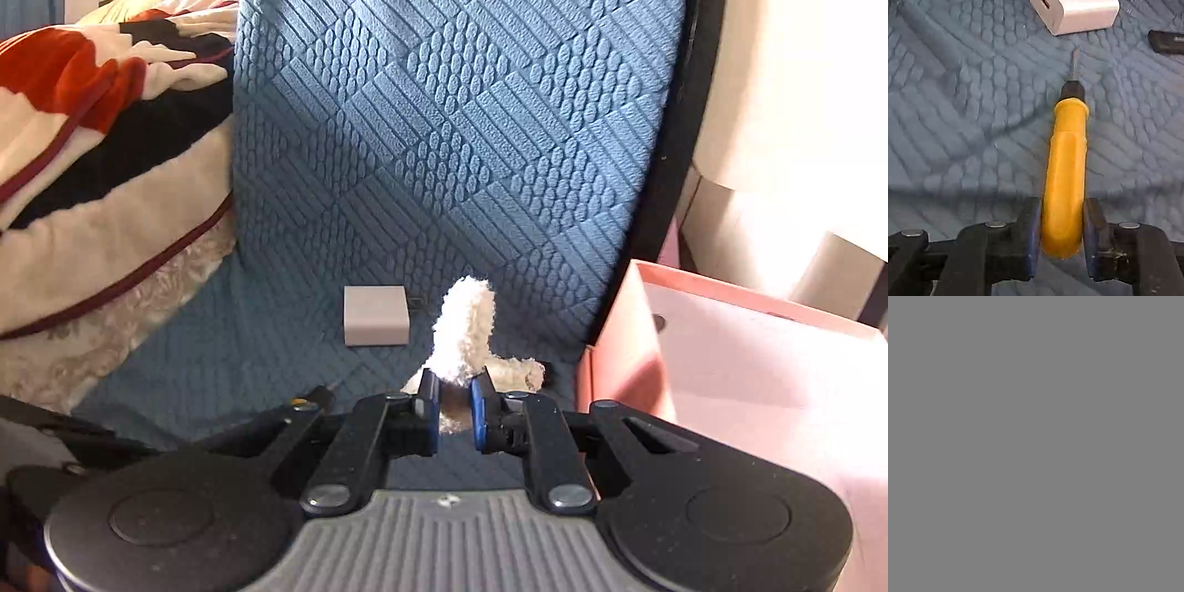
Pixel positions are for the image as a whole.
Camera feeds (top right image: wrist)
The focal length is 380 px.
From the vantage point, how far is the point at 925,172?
193 mm

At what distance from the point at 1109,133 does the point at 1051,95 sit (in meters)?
0.044

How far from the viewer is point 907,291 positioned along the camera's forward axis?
3.11 inches

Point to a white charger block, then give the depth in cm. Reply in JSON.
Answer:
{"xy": [1074, 2], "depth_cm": 26.2}

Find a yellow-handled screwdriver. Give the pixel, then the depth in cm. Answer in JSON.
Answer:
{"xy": [1064, 164], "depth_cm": 16.6}

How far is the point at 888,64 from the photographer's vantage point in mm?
228

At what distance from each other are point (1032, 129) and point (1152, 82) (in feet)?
0.352

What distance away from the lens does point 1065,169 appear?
6.42 inches

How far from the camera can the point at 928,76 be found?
0.229 meters

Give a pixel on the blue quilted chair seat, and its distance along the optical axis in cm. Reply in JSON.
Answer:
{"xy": [941, 114], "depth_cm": 21.7}

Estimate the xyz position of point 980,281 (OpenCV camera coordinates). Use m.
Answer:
(-0.012, 0.028, 0.077)

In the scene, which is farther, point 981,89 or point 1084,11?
point 1084,11

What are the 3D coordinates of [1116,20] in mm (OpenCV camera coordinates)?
(67, -107, 304)

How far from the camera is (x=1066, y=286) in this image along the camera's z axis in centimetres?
17.9

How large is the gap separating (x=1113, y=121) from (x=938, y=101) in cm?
11.1

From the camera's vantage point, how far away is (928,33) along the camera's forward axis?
244 mm

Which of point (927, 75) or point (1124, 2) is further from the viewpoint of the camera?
point (1124, 2)

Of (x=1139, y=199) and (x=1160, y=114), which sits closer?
(x=1139, y=199)

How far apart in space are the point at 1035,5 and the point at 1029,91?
0.287 feet

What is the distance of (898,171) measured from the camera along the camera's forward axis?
0.624ft
